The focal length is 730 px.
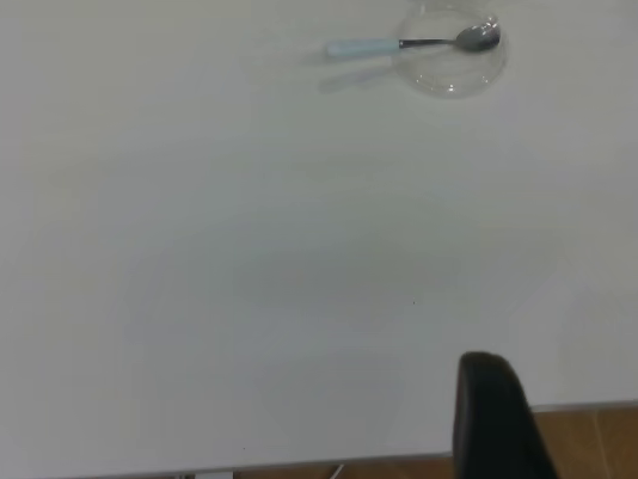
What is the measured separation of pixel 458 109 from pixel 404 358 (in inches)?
7.90

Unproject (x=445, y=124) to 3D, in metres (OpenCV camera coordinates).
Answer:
(0.095, -0.087, 0.550)

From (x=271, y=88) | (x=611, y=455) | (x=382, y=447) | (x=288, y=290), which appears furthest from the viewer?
(x=611, y=455)

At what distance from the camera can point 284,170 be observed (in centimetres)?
53.8

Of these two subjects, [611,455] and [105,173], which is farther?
[611,455]

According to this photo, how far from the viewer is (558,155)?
535 mm

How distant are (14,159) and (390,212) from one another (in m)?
0.28

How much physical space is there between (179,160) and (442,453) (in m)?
0.47

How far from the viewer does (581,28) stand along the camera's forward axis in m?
0.58

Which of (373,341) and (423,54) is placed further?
(423,54)

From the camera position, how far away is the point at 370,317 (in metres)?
0.49

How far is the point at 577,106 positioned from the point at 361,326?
0.24 m

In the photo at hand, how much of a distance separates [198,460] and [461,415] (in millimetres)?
378

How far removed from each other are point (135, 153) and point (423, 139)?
0.704 ft

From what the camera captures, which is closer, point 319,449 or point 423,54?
point 319,449

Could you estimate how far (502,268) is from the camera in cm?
49.9

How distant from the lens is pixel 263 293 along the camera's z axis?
0.50 metres

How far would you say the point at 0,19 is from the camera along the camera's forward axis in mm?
606

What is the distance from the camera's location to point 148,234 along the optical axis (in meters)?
0.52

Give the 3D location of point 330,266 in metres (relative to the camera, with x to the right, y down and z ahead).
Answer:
(0.008, 0.019, 0.504)

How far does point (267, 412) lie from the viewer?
18.27 inches

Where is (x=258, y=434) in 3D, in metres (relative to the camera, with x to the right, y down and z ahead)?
(-0.037, 0.122, 0.459)

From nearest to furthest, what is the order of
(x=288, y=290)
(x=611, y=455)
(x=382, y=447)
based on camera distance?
(x=382, y=447) → (x=288, y=290) → (x=611, y=455)
